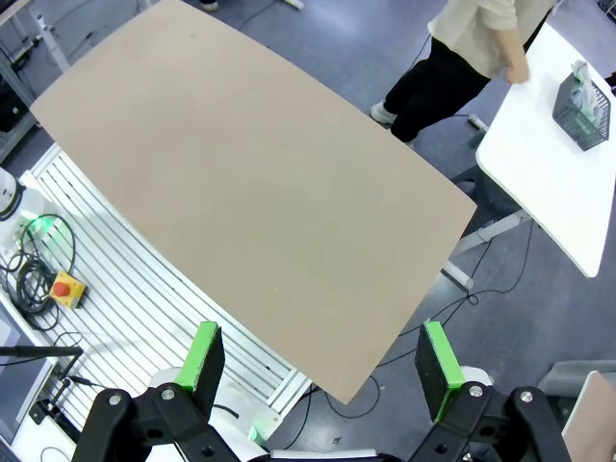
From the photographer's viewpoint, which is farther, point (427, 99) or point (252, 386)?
point (427, 99)

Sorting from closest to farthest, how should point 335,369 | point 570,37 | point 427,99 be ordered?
point 335,369 < point 427,99 < point 570,37

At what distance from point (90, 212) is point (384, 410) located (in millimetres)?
1505

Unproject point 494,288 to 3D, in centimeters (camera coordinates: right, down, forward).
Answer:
(103.5, 27.7, 175.3)

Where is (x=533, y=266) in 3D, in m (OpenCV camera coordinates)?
(1.371, 0.168, 1.824)

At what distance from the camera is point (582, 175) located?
38.02 inches

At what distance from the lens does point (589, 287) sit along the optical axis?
1.852 m

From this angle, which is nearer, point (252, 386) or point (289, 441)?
point (252, 386)

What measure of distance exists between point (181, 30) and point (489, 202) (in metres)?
1.394

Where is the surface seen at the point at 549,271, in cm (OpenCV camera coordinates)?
(151.2, 20.9, 183.1)

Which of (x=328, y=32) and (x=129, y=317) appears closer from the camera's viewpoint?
(x=129, y=317)

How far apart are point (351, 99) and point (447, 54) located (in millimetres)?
924

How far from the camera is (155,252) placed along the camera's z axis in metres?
0.849

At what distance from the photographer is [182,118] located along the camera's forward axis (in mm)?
804

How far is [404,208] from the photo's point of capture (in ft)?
2.681

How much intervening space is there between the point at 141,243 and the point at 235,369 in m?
0.404

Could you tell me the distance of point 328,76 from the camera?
197.8cm

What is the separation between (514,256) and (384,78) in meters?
1.360

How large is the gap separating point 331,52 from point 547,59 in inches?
53.08

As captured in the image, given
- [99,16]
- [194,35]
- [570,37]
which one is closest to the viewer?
[194,35]

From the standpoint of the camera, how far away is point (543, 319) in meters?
1.745

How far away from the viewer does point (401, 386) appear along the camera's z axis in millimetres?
1576

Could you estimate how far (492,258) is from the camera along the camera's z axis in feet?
5.905
